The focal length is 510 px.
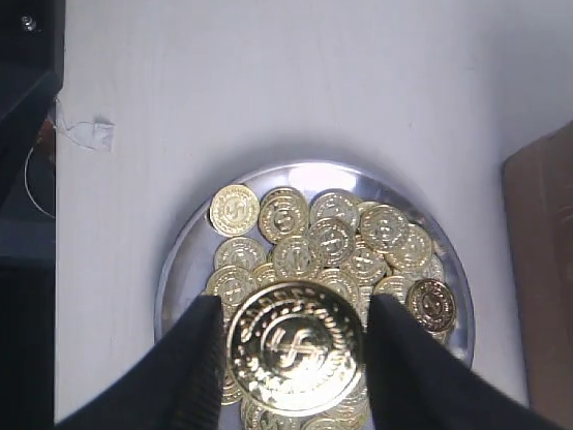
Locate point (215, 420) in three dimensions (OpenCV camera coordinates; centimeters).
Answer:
(-1.5, 4.3, 11.1)

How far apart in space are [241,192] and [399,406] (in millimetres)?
256

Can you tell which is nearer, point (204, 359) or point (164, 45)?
point (204, 359)

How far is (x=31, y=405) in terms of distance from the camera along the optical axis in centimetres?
30.4

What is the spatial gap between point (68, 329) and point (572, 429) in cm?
29.7

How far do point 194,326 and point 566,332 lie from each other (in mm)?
269

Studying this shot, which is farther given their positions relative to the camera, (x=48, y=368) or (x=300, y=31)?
(x=300, y=31)

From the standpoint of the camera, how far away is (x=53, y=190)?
0.34 metres

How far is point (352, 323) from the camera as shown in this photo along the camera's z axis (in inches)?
4.92

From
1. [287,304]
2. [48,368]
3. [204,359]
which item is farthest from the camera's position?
[48,368]

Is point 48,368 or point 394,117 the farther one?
point 394,117

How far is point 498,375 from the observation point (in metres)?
0.34

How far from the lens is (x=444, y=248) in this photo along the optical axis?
0.35 metres

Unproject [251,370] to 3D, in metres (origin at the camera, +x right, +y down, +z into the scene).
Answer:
(-0.008, 0.038, 0.127)

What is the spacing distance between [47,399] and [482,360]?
271mm

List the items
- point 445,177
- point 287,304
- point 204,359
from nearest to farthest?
point 204,359 → point 287,304 → point 445,177

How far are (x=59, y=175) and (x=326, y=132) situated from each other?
18.2 centimetres

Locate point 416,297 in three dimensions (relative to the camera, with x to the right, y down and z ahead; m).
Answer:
(0.085, 0.054, 0.336)

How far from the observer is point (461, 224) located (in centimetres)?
36.1

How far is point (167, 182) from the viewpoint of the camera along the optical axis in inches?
13.52

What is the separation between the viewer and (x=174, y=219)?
1.110ft

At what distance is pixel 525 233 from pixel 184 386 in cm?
30.9

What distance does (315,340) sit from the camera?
126mm
